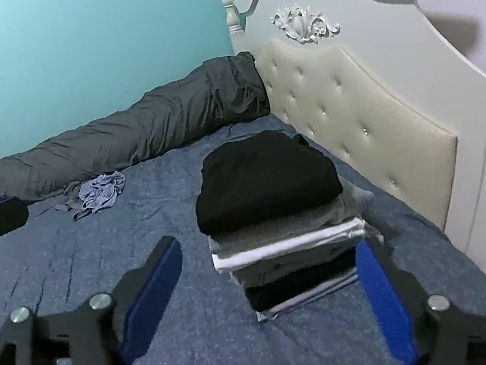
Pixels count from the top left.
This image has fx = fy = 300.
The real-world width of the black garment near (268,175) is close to 20 centimetres.
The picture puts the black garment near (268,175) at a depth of 44 centimetres.
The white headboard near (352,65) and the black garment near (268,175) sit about 37 centimetres from each other.
